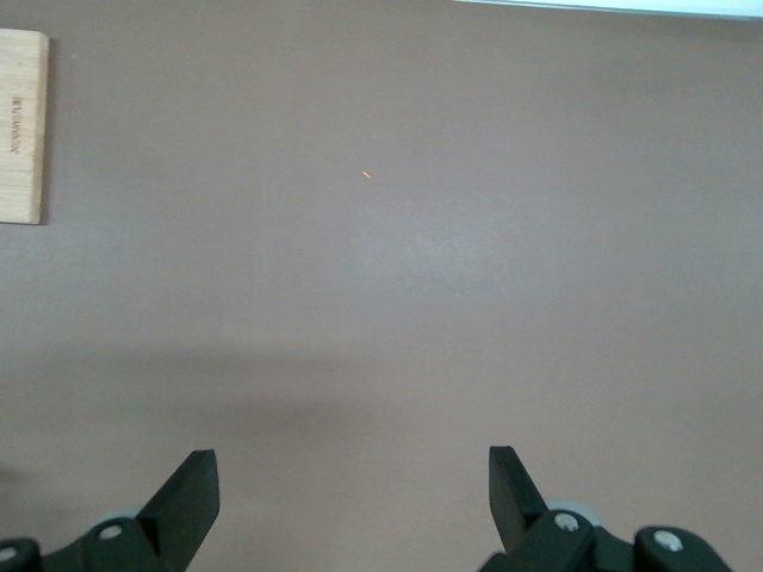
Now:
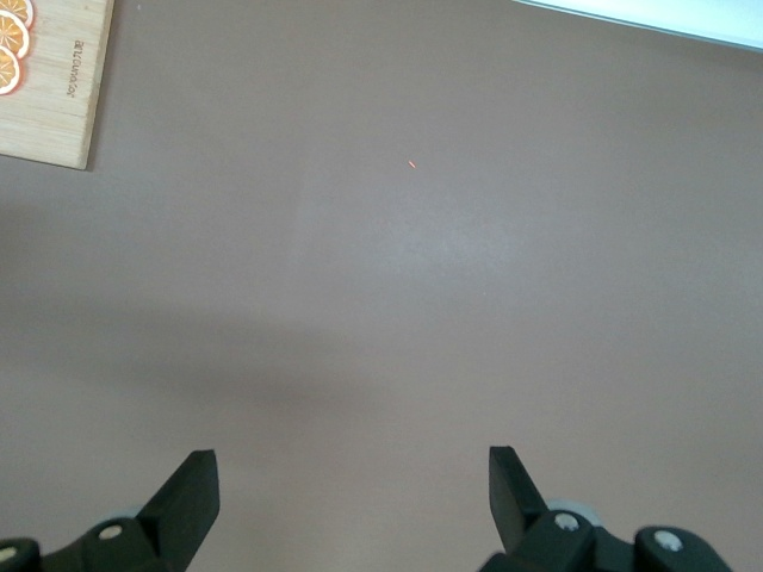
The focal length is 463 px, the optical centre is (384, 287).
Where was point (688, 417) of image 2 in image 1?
[684, 392]
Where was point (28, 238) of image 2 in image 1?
out of view
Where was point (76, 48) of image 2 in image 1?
[15, 104]
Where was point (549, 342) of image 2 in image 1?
[530, 335]
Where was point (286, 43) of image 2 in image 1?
[225, 72]
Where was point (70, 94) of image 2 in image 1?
[14, 151]
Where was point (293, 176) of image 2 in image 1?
[249, 203]
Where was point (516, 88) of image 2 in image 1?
[460, 85]
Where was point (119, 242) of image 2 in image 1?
[82, 292]
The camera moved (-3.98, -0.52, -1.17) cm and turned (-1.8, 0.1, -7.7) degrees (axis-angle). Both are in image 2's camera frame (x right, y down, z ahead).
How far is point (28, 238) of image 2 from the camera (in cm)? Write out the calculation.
In image 1: out of view, so can't triangulate
Estimated depth ≈ 58.9 cm
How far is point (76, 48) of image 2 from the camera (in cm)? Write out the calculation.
In image 1: (15, 104)
Lens distortion: small
Corrected for the turn = (15, 104) rotated by (1.8, -0.1, 7.7) degrees = (38, 38)
Disparity in x = 38 - 76 = -38 px
Pixels from centre = 38 - 384 = -346 px
Depth = (focal length · move right - pixels from centre · move ahead) / disparity = (463 · (-3.98) - (-346) · (-1.17)) / (-38) = (-1842.74 - 404.82) / (-38) = -2247.56 / (-38) = 59.1 cm
